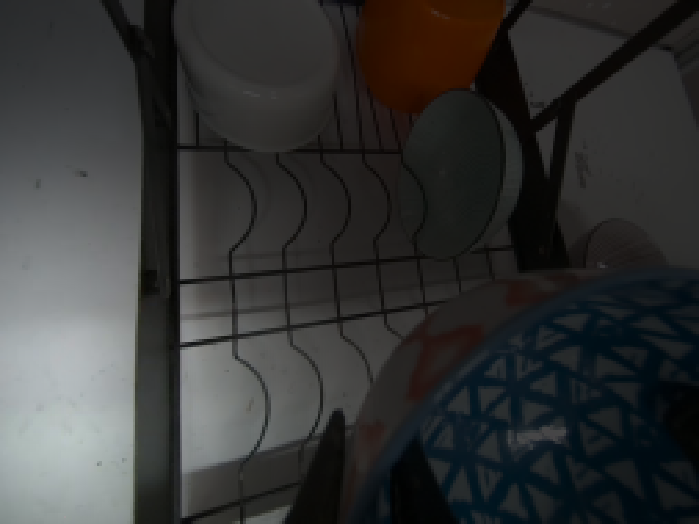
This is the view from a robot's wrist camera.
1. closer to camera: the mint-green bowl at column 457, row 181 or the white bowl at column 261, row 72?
white bowl
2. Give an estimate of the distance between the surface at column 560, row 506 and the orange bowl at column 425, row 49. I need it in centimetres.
25.9
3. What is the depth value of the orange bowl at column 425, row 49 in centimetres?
21.4
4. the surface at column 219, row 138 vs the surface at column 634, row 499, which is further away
surface at column 219, row 138
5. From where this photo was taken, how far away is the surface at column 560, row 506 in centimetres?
10.7
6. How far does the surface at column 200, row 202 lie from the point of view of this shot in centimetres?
22.9
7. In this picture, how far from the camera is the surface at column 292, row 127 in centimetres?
20.6
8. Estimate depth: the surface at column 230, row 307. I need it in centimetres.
21.8
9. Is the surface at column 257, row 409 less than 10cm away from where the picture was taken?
Nope
